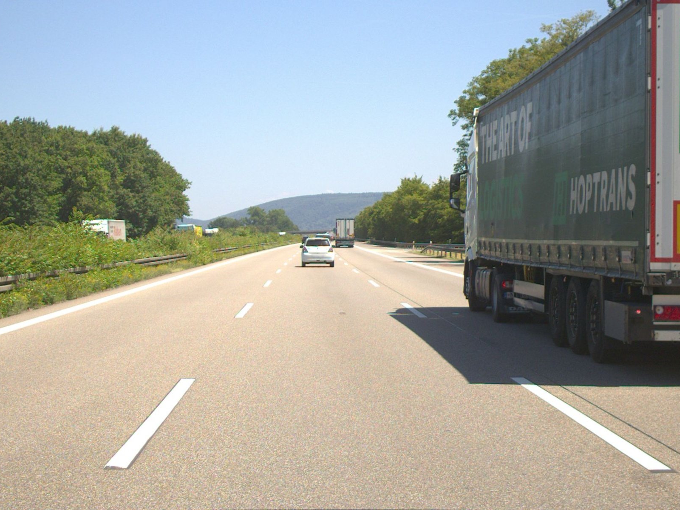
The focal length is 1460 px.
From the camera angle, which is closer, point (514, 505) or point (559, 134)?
point (514, 505)

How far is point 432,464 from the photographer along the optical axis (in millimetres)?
9829

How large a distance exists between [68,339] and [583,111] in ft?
27.6

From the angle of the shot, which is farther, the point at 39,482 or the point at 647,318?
the point at 647,318

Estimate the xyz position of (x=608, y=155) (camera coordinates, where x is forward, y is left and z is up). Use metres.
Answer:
(17.07, -3.14, 1.16)

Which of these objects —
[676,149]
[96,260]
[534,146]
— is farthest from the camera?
[96,260]

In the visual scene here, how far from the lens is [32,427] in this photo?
1176 centimetres

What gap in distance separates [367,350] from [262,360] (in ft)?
6.87

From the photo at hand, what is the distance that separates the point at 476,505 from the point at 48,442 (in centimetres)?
386

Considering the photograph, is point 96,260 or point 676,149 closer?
point 676,149

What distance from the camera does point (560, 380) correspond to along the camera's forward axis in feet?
50.8

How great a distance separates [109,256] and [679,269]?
31584 mm

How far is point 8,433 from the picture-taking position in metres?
11.3

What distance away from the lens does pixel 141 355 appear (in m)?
18.8

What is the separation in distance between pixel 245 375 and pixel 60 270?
64.4 feet

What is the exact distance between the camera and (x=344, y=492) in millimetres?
8810

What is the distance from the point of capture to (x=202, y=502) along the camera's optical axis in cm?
843

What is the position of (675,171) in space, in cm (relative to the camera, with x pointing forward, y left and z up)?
(1385, -319, 79)

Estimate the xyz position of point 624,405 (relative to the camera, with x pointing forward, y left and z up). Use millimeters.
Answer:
(13283, -2591, -1363)

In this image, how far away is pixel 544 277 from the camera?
76.7ft

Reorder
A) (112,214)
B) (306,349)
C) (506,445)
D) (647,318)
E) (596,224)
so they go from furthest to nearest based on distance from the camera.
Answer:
(112,214), (306,349), (596,224), (647,318), (506,445)

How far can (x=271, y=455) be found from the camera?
10247mm

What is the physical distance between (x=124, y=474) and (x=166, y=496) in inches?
33.4
